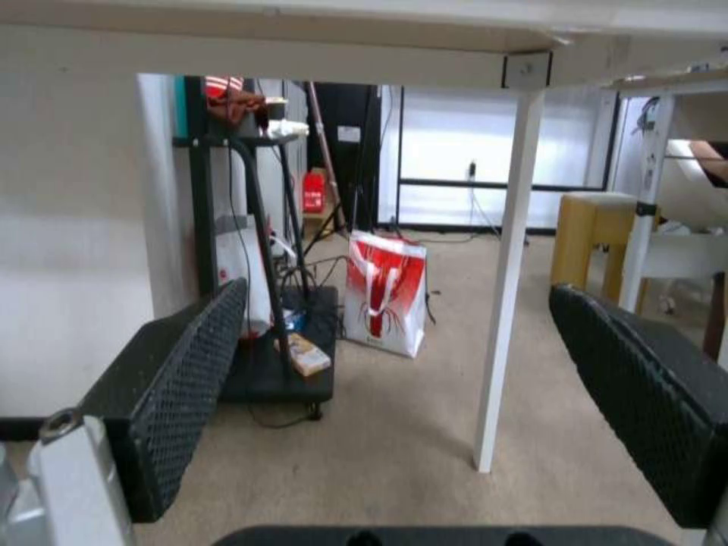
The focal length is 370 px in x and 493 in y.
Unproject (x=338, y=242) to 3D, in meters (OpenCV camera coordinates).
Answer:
(-0.185, -0.185, 2.627)

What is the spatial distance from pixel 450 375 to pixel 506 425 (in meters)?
0.25

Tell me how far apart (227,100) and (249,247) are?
33.2 centimetres

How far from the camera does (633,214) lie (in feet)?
5.56

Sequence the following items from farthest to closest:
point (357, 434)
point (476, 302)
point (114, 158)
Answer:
1. point (476, 302)
2. point (357, 434)
3. point (114, 158)

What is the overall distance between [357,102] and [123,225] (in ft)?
7.10

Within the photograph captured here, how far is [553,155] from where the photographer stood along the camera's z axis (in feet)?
9.95

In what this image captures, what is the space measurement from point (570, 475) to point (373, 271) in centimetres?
76.0

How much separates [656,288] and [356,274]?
1.82 m

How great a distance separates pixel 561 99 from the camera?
290.7 cm

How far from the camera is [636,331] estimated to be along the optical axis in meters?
0.09

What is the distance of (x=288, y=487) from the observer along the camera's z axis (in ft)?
2.87

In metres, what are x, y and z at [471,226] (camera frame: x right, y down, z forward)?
(0.905, -0.323, 3.127)

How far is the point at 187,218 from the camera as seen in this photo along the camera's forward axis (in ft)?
3.49

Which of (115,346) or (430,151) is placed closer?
(115,346)

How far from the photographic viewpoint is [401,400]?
116.4 centimetres

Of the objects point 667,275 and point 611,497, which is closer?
point 611,497

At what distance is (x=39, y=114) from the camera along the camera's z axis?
0.78 m

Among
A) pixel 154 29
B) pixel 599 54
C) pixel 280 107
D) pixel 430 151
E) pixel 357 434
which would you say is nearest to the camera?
pixel 599 54

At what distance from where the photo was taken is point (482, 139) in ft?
9.76

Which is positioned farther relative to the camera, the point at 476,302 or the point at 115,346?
the point at 476,302

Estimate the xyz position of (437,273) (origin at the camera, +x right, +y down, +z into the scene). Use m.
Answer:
(0.434, -0.016, 2.210)
